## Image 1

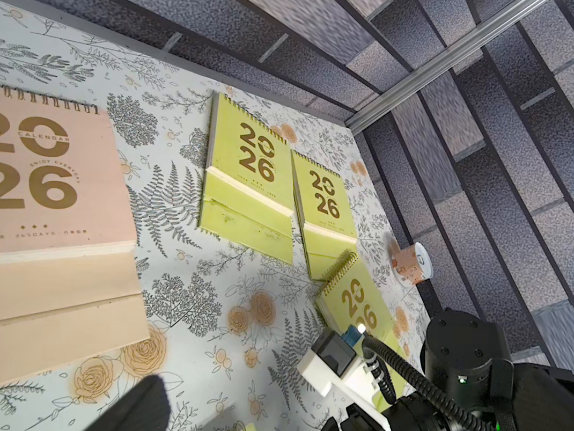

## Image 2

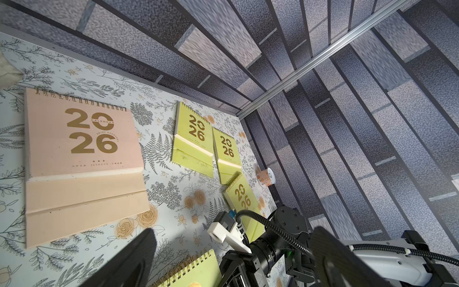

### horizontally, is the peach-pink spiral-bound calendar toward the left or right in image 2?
left

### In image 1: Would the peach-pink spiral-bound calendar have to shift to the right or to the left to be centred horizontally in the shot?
right

